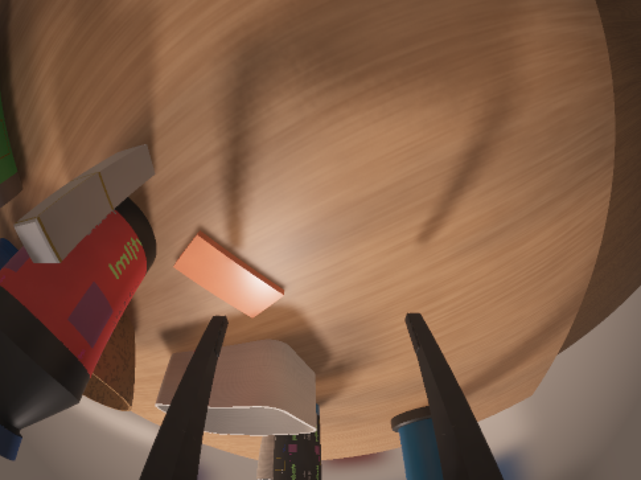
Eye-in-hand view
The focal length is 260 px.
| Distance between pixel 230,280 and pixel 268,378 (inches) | 3.1 |
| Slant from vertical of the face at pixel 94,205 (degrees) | 0 |
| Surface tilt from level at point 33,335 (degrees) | 90 |
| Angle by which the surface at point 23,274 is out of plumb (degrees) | 0 |
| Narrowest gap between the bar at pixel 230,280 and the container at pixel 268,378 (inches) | 1.3 |
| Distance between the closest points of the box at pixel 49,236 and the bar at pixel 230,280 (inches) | 1.6 |
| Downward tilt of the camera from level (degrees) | 55 |
